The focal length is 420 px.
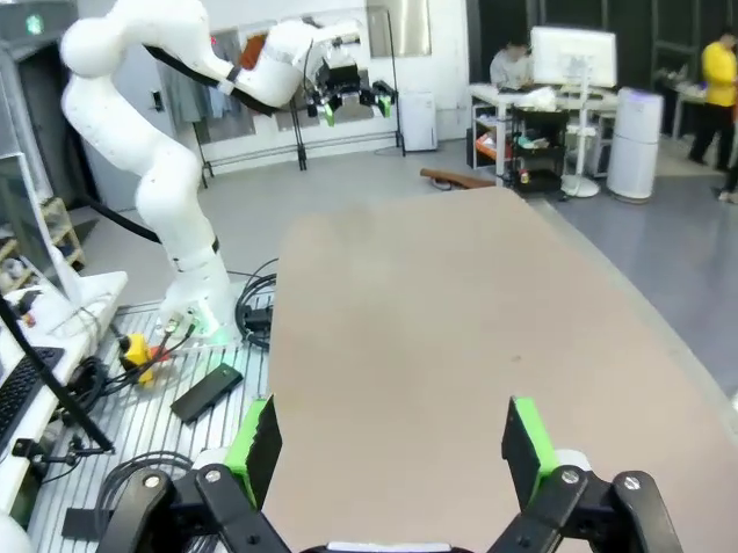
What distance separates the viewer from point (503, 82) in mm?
3419

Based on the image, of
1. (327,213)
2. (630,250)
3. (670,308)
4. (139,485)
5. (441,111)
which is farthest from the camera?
(441,111)

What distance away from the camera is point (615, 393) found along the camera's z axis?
0.484 metres

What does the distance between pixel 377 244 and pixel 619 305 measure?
493 mm

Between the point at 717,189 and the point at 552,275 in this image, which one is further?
the point at 717,189

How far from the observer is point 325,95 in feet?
2.331

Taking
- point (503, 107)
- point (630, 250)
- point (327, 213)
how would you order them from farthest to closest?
1. point (503, 107)
2. point (630, 250)
3. point (327, 213)

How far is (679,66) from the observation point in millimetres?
3942

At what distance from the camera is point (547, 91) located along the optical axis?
108.93 inches

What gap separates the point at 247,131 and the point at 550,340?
13.091 feet

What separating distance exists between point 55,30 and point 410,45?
357.7cm

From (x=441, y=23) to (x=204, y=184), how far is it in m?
2.913

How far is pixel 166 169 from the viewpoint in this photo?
0.696 m

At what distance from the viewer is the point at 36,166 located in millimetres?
2651

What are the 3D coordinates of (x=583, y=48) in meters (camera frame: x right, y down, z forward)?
(1.594, -1.718, 2.524)

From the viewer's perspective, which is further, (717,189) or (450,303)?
(717,189)

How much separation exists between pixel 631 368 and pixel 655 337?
8.9 cm

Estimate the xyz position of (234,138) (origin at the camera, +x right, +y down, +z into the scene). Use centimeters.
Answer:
(-135.7, -140.4, 396.0)

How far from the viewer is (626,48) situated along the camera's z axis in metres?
3.834

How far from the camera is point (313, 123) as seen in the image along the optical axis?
3.983 m

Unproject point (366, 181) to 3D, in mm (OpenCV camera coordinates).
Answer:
(-25, -818, 3549)

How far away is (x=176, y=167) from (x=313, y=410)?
20.20 inches

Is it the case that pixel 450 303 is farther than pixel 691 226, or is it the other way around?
pixel 691 226
